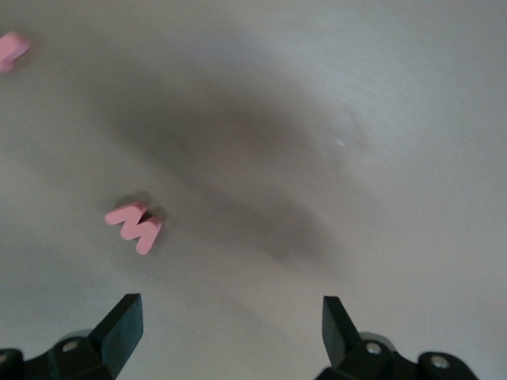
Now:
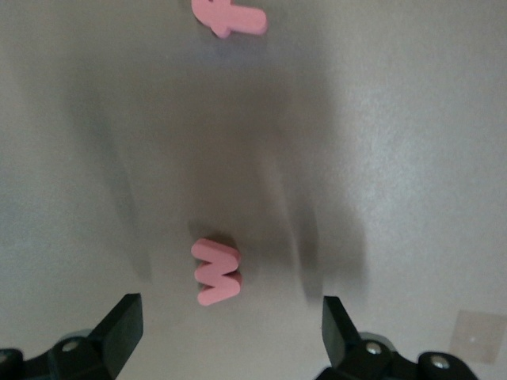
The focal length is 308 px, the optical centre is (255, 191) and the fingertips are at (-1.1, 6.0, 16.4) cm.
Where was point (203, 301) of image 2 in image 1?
[143, 251]
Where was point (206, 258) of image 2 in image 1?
[119, 219]
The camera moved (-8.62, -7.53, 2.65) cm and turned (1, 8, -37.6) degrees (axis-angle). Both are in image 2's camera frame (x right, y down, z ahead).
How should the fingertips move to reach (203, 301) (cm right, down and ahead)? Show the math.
Same point in image 1: (143, 251)
Lens distortion: small
With the camera's turn undone = (143, 251) rotated by (-1, -8, 37.6) degrees = (78, 160)
Shift in y = 160 - 301 = -141 px
Pixels from centre = 160 - 191 = -31 px
Depth = (focal length * move down - pixels from centre * move ahead) / shift = (308 * (-7.53) - (-31) * 2.65) / (-141) = (-2319.24 - (-82.15)) / (-141) = -2237.09 / (-141) = 15.9 cm
Right of the camera = (x - centre x) * depth / focal length = (203 - 255) * 15.9 / 308 = -2.7 cm
Down from the camera = (y - centre y) * depth / focal length = (301 - 191) * 15.9 / 308 = 5.7 cm
Offset = (right, down, depth) - fingertips = (-2.7, 5.7, 15.9) - (-1.1, 6.0, 16.4) = (-1.6, -0.3, -0.5) cm
Between the fingers? yes
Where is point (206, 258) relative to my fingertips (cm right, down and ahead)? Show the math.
Same point in image 1: (119, 219)
Lens distortion: small
With the camera's turn undone = (119, 219) rotated by (-1, -8, 37.6) degrees = (78, 117)
Shift in y = 117 - 258 = -141 px
Pixels from centre = 117 - 191 = -74 px
Depth = (focal length * move down - pixels from centre * move ahead) / shift = (308 * (-7.53) - (-74) * 2.65) / (-141) = (-2319.24 - (-196.1)) / (-141) = -2123.14 / (-141) = 15.1 cm
Right of the camera = (x - centre x) * depth / focal length = (206 - 255) * 15.1 / 308 = -2.4 cm
Down from the camera = (y - centre y) * depth / focal length = (258 - 191) * 15.1 / 308 = 3.3 cm
Offset = (right, down, depth) - fingertips = (-2.4, 3.3, 15.1) - (-1.1, 6.0, 16.4) = (-1.3, -2.7, -1.3) cm
Between the fingers? no
